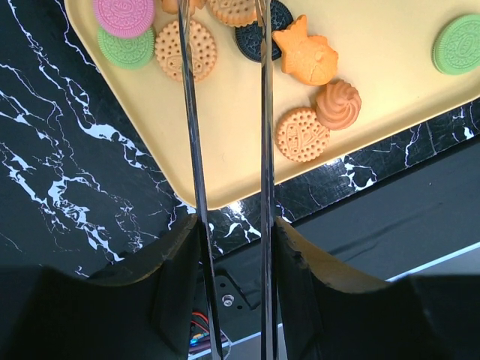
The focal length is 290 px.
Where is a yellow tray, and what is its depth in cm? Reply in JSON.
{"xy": [382, 39], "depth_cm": 23.8}
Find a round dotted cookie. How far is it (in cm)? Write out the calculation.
Location: (302, 138)
Edges: (285, 115), (317, 157)
Apparent size = √((317 − 285)² + (157 − 115)²) = 53 px
Physical size ≈ 4.9 cm
Distance from the camera = focal length × physical size ÷ apparent size = 290 × 4.9 ÷ 53 = 26.8 cm
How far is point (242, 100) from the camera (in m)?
0.255
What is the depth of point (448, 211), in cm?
30.8
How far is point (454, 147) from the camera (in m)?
0.284
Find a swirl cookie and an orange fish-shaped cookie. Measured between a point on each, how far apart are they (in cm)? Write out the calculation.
Swirl cookie: pixel (339, 103), depth ≈ 23.9 cm
Orange fish-shaped cookie: pixel (309, 59), depth ≈ 22.3 cm
Gap in the image plane ≈ 4.1 cm
Depth gap = 23.9 − 22.3 = 1.6 cm
Straight-line distance = √(gap in the image plane² + depth gap²) = √(4.1² + 1.6²) = 4.4 cm
